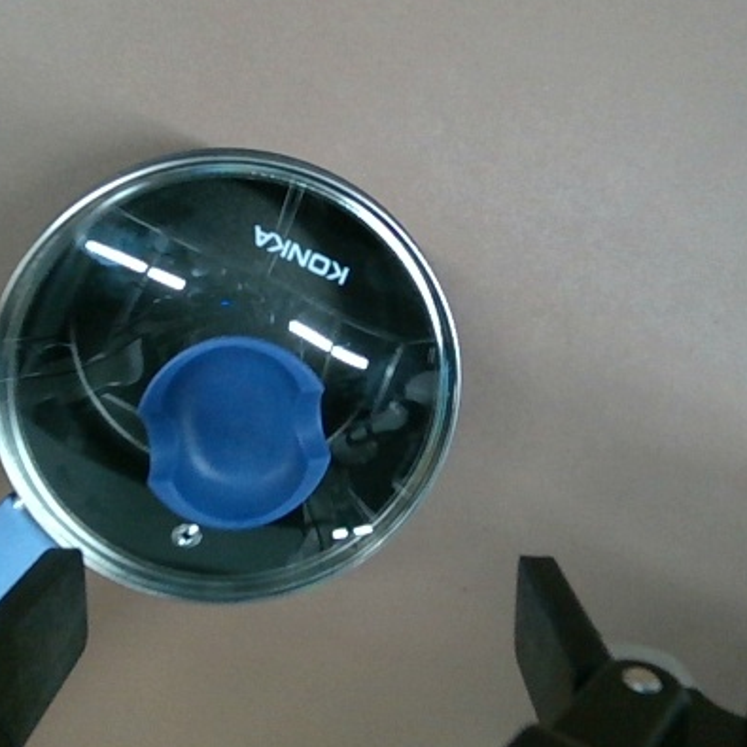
Prompt: Which way sideways should the lid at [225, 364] move so that it sits halfway across the photo horizontally?
Response: right

Prompt: So, is the blue knob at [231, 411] currently left of my fingers? Reply YES or NO.
Response: YES

Prompt: gripper needs to close in on the lid — up or down in the frame?
Response: up

